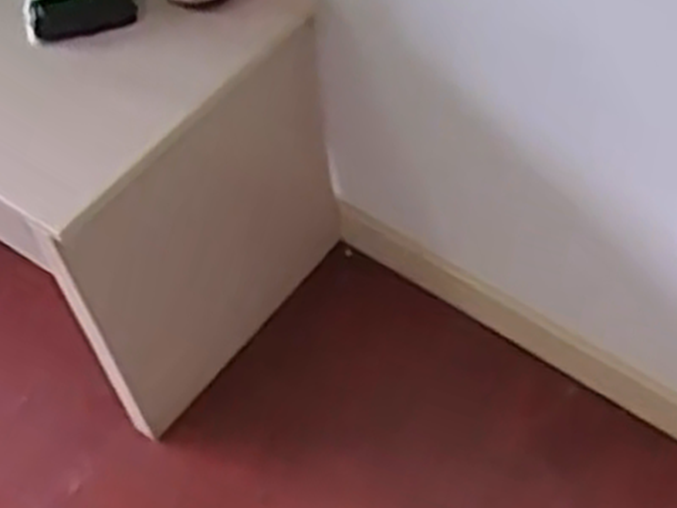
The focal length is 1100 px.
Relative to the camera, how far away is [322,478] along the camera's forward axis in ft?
4.906

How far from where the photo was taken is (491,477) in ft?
4.868

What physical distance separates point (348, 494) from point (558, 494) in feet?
0.921

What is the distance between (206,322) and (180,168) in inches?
10.25

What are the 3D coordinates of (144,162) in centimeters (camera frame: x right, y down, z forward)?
(-24.1, -11.4, 142.0)

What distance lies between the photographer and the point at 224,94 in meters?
1.381

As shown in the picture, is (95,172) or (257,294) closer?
(95,172)

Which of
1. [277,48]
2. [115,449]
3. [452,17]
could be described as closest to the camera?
[452,17]

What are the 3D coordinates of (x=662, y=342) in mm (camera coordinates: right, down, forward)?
(392, 108, 1304)

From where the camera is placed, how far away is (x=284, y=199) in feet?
5.141

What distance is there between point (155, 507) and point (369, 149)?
1.808 feet

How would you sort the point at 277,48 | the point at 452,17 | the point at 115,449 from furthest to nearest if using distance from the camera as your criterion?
the point at 115,449, the point at 277,48, the point at 452,17

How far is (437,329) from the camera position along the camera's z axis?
5.402 feet

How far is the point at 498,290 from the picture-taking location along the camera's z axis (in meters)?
1.517

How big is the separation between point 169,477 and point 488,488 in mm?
425

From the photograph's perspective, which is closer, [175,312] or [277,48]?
[277,48]

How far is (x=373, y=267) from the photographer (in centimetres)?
166.3

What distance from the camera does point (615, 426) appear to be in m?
1.489

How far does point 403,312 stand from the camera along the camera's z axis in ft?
5.426

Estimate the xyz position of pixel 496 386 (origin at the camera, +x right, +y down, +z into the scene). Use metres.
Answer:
(0.224, 0.189, 1.559)

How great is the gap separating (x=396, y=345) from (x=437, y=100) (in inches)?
18.03

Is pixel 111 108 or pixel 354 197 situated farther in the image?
pixel 354 197

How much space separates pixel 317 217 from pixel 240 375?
0.262 meters
